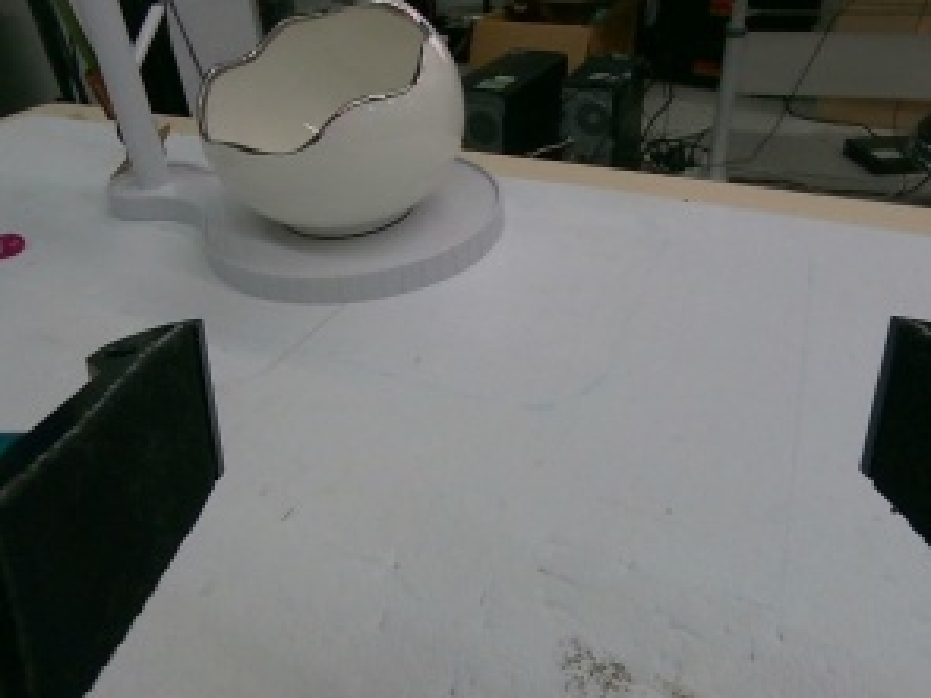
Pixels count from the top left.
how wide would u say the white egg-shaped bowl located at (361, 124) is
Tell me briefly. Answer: Close to 12.1 cm.
